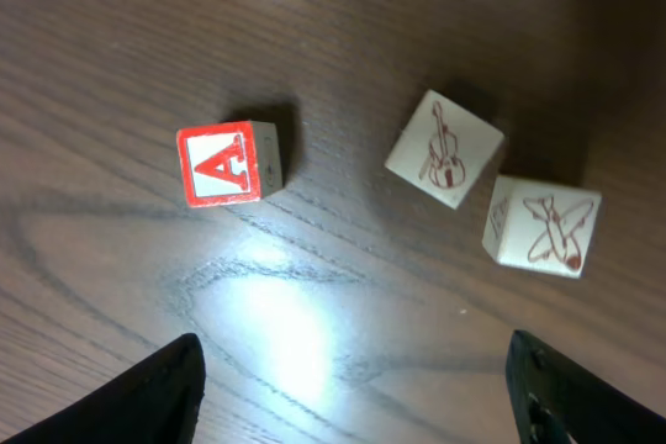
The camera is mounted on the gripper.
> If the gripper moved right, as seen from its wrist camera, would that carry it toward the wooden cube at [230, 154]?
no
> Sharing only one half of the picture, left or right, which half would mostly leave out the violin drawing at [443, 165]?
left
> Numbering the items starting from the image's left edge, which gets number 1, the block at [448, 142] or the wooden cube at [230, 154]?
the wooden cube
